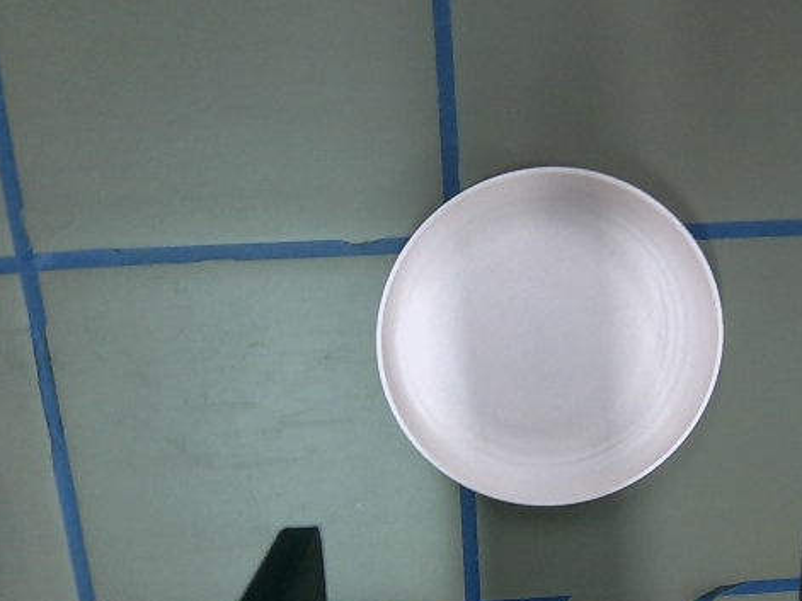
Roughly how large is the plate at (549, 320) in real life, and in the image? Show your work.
Actual size ≈ 19.4 cm
Opposite edges: (428, 458), (671, 215)
Size in pixels = √((671 − 428)² + (458 − 215)²) = 344 px
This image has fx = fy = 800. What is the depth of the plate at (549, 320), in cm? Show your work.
Distance from the camera = focal length × actual size / size in pixels = 800 × 19.4 / 344 = 45.1 cm
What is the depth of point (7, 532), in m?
0.48
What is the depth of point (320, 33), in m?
0.43
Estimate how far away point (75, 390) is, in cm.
46.1
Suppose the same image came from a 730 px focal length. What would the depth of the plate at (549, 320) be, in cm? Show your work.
Distance from the camera = focal length × actual size / size in pixels = 730 × 19.4 / 344 = 41.2 cm
